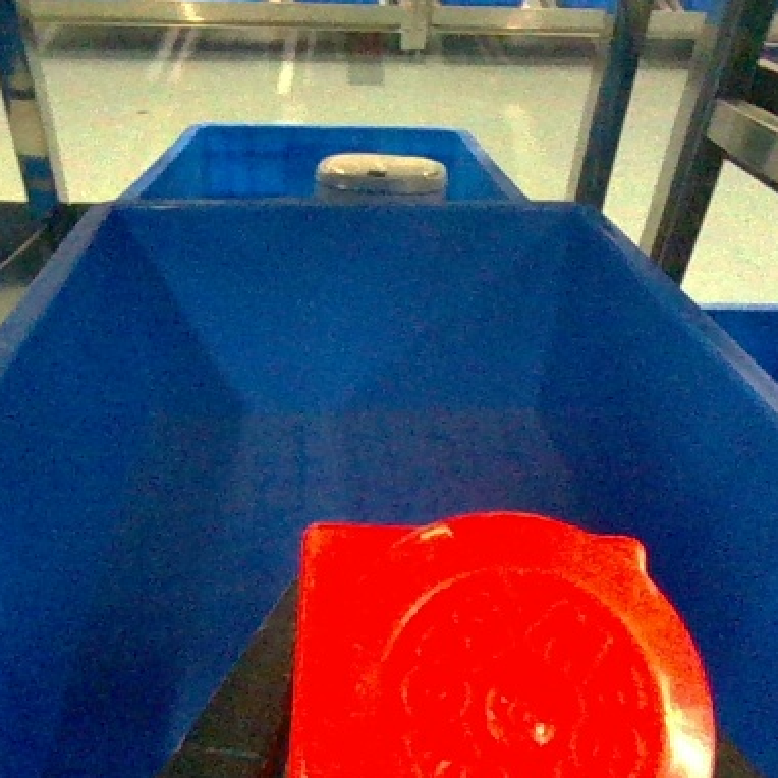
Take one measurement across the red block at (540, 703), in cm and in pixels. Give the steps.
Actual size ~ 3.3 cm
Endpoints: (292, 703), (713, 703)
Size in pixels = 713 - 292 = 421 px
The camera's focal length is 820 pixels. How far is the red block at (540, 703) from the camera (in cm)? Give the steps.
Distance = focal length * actual size / size in pixels = 820 * 3.3 / 421 = 6.4 cm
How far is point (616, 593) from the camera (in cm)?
6.8
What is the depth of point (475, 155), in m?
0.851
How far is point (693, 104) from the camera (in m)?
0.899
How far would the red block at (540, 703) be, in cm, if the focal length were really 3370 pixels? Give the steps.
Distance = focal length * actual size / size in pixels = 3370 * 3.3 / 421 = 26.4 cm
